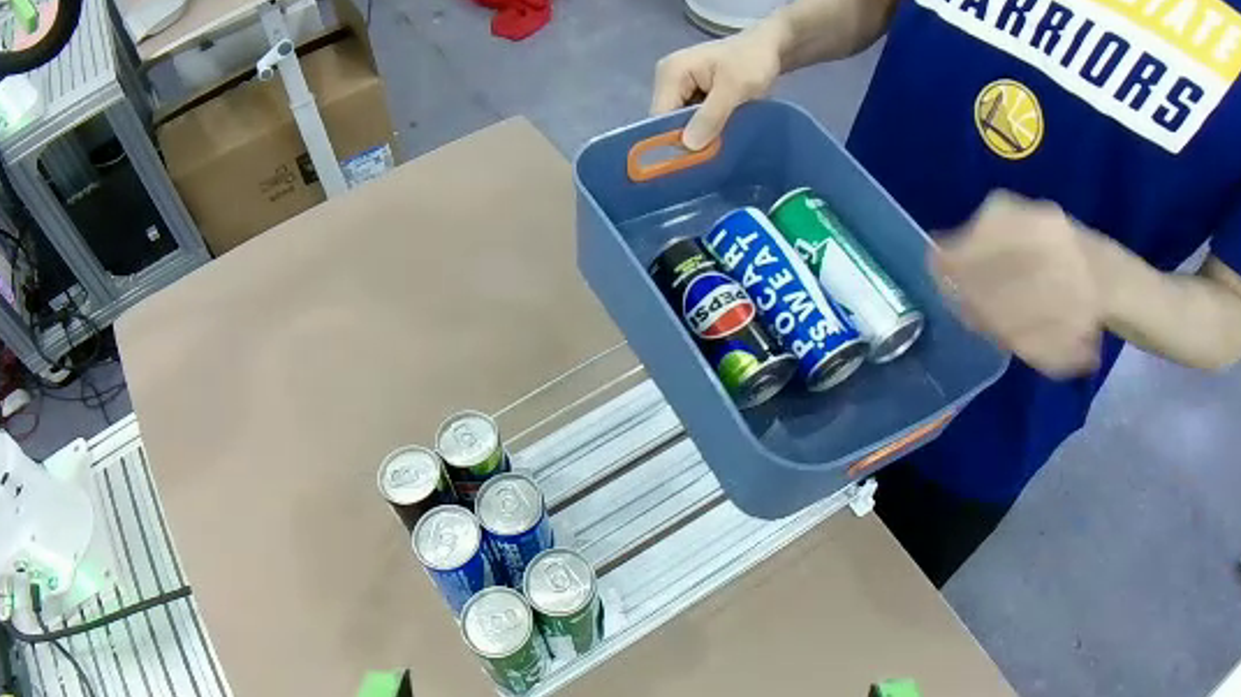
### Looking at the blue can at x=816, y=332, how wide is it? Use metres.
0.043 meters

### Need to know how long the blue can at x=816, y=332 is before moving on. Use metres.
0.138 meters

